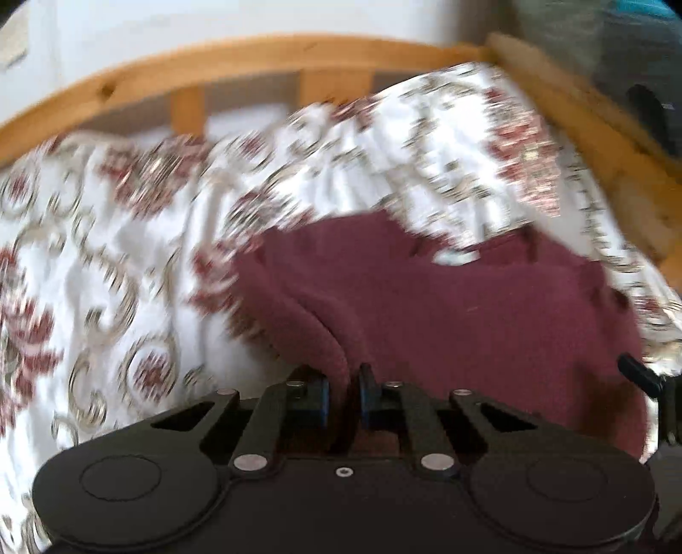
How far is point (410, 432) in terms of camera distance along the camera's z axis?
7.3 centimetres

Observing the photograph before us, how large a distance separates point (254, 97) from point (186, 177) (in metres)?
0.165

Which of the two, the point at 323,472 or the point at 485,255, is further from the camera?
the point at 485,255

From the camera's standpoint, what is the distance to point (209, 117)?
0.378m

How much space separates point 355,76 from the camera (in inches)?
15.99

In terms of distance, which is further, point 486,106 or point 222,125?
point 222,125

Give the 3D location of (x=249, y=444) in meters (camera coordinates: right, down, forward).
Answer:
(-0.022, 0.035, 0.066)

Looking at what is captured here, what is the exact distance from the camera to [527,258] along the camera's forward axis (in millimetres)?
304

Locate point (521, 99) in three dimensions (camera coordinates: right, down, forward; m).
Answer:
(0.267, -0.295, 0.362)

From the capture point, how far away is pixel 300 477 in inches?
2.21

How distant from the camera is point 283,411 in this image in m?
0.085

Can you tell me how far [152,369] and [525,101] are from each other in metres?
0.582

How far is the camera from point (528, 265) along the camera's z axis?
0.905ft

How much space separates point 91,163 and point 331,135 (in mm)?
317

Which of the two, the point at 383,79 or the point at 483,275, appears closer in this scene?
the point at 483,275

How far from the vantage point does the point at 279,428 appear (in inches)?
2.95

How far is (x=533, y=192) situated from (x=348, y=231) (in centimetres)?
26.8
